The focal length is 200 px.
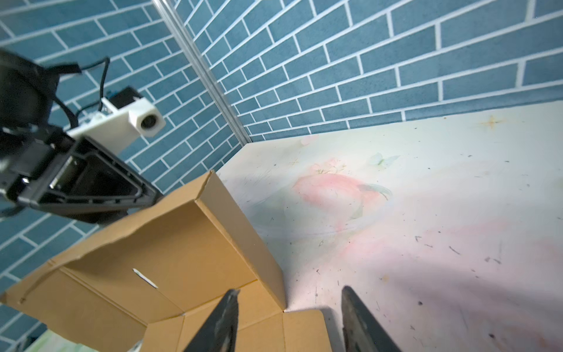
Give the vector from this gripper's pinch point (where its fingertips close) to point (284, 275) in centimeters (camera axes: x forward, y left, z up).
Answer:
(15.8, 0.1, -5.9)

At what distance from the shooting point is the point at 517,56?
27.6 cm

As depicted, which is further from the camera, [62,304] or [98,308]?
[98,308]

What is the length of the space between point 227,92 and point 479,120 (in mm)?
671

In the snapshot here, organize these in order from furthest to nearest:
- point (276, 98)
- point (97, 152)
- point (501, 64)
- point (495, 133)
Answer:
point (276, 98) > point (501, 64) > point (495, 133) > point (97, 152)

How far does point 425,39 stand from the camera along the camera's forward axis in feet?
1.05

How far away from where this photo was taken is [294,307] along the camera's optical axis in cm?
21.7

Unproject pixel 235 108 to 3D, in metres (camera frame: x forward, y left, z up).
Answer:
(0.733, 0.189, 0.260)

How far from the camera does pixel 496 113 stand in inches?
11.41

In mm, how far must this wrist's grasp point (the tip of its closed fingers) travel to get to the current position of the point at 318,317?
131

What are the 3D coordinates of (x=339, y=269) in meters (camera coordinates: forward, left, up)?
(0.225, -0.061, -0.090)

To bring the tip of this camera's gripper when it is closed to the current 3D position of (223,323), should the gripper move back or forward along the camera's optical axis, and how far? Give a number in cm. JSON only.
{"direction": "back", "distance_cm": 2.2}

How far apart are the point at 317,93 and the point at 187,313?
0.49 meters

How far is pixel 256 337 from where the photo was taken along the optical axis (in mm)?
211

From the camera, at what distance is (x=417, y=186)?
26.0cm

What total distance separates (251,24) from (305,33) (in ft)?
0.50

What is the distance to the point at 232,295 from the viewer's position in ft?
0.29

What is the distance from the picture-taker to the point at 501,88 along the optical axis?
1.003 feet

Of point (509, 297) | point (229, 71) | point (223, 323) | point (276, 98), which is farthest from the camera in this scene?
point (229, 71)

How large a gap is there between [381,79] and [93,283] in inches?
21.07

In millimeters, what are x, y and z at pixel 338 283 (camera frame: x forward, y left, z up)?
(215, -56, -100)

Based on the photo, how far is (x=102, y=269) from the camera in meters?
0.22

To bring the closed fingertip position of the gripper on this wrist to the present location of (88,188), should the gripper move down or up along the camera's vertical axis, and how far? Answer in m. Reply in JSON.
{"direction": "up", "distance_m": 0.047}

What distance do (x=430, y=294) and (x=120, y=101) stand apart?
361 millimetres

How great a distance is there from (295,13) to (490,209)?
0.45m

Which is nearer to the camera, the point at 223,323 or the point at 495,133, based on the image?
the point at 223,323

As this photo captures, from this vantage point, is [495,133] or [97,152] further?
[495,133]
